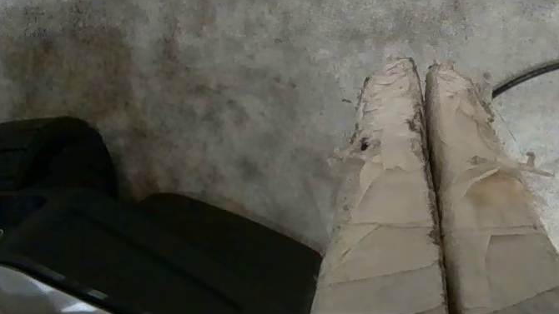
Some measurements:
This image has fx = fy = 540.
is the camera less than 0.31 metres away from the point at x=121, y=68 No.
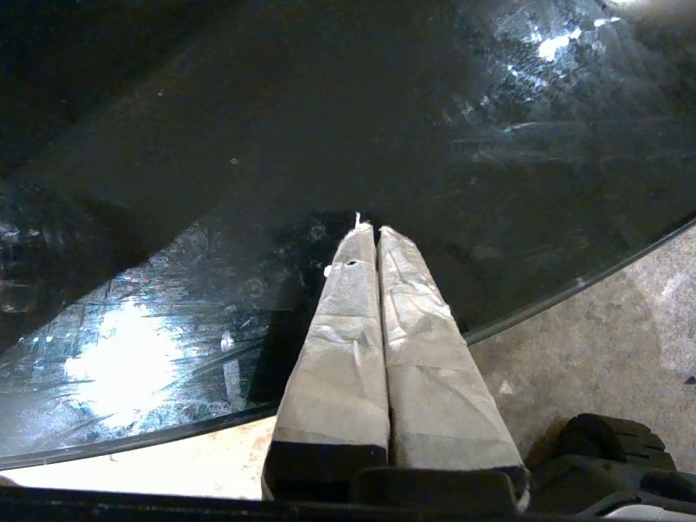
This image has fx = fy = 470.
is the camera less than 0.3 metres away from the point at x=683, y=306 No.
